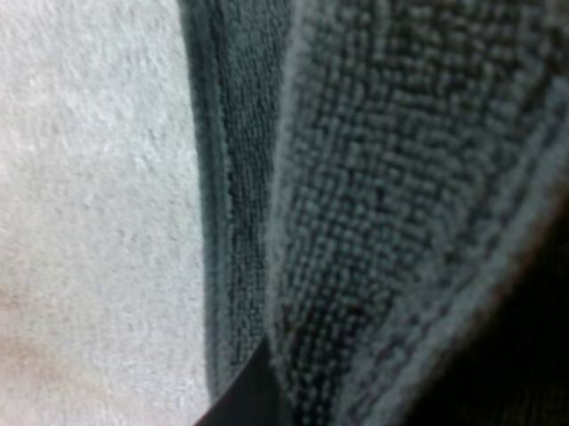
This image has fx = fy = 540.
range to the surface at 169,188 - 205 millimetres.
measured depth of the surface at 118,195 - 221 millimetres.
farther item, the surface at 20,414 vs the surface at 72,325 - The surface at 20,414.
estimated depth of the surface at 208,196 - 198 millimetres.
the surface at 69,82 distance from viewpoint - 222 millimetres.
